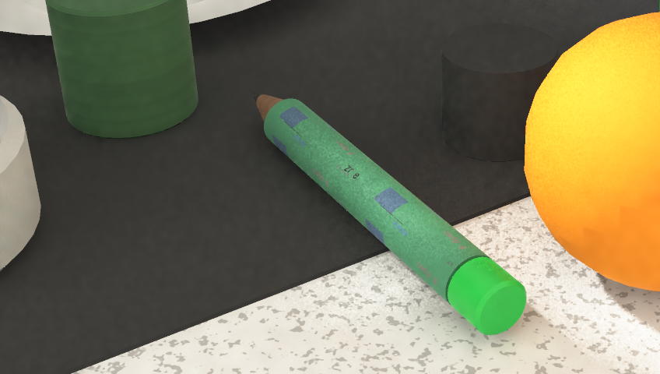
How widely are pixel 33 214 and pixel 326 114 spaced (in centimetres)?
11.1

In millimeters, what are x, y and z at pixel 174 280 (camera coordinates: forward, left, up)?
(354, 44, -26)

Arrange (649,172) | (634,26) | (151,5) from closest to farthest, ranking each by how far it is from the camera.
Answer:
(649,172) < (634,26) < (151,5)

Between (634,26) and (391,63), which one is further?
(391,63)

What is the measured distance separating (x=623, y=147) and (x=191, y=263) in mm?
128

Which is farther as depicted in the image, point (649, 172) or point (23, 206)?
point (23, 206)

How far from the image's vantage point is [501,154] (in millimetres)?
398

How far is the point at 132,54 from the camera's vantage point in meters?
0.408

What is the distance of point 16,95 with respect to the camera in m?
0.456

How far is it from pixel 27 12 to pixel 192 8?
0.066m

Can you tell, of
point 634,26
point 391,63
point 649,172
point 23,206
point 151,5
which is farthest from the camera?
point 391,63

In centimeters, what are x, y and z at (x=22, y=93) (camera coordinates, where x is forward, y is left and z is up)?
(45.7, 11.2, 3.4)

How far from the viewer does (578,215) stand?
1.034 feet

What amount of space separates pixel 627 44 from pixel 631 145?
2.9 centimetres

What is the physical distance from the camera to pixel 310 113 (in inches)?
15.77

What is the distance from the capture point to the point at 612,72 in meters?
0.310

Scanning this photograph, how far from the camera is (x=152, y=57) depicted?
0.411 m

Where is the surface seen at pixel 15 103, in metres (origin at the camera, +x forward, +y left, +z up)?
(0.451, 0.113, 0.030)

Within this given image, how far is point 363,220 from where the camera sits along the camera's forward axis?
0.361 m

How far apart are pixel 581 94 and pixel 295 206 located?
0.105 meters

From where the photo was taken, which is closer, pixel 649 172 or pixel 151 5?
pixel 649 172

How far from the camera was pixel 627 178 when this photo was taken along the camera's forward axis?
302 mm

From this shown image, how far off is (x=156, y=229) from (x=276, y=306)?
0.054 m
